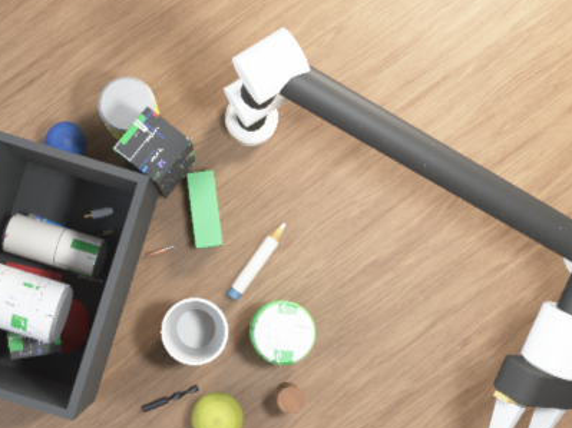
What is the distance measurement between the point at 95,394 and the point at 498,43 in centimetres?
74.4

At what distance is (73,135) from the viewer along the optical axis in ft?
4.475

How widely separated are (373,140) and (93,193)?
19.64 inches

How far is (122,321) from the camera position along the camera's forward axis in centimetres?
140.1

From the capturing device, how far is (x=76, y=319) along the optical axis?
1326 mm

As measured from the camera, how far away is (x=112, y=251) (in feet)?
4.609

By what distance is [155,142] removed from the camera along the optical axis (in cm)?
121.9

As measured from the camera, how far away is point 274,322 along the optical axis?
130.8 centimetres

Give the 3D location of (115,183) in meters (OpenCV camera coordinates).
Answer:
(-0.224, -0.040, 1.329)

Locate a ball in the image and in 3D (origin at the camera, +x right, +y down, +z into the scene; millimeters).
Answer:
(66, 138), at (-295, -102, 1359)

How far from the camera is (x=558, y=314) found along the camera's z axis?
3.780ft

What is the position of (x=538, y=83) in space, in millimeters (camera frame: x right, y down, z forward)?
(352, -183, 1467)

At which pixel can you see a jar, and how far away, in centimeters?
[281,332], 130.8 centimeters

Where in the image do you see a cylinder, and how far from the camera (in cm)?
[288,398], 133.6 cm

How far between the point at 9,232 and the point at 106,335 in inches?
7.67

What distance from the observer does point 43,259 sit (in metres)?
1.331
